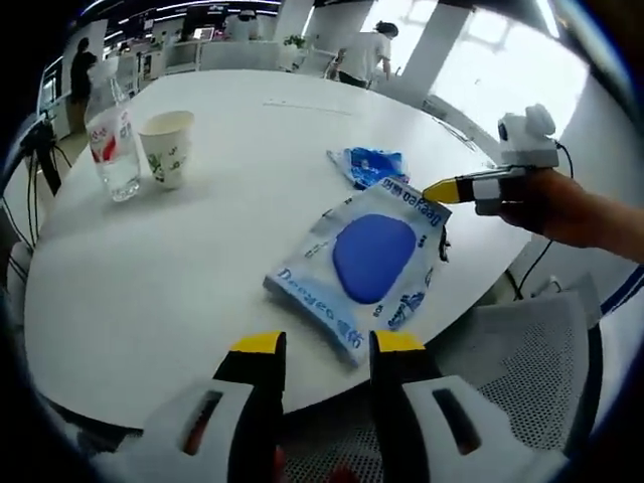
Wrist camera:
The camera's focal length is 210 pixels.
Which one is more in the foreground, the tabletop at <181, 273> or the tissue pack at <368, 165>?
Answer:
tabletop
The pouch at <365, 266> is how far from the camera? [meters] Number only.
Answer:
0.199
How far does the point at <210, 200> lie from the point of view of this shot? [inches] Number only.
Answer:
8.4
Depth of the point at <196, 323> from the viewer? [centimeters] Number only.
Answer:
13.6
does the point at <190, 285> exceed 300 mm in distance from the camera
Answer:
No
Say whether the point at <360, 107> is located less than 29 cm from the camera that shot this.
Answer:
No
